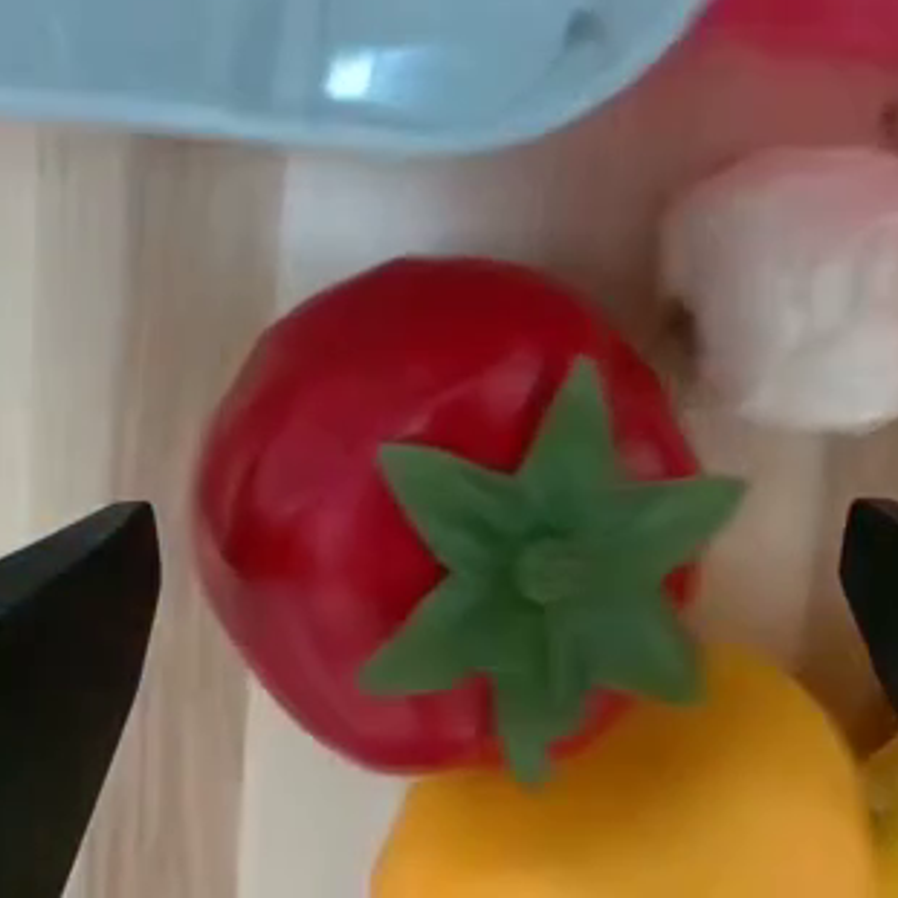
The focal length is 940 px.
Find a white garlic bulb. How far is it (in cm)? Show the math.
Location: (841, 291)
Edge pixels: (877, 149), (877, 427)
Size in the image = 427 - 149 = 278 px
True size ≈ 3.5 cm
Depth = focal length · true size / size in the image = 940 · 3.5 / 278 = 11.8 cm
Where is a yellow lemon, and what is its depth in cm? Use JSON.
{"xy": [641, 798], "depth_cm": 12.5}
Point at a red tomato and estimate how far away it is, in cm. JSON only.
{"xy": [435, 508], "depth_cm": 10.1}
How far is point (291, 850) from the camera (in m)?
0.18
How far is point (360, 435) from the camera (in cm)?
10.4
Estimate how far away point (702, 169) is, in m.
0.15
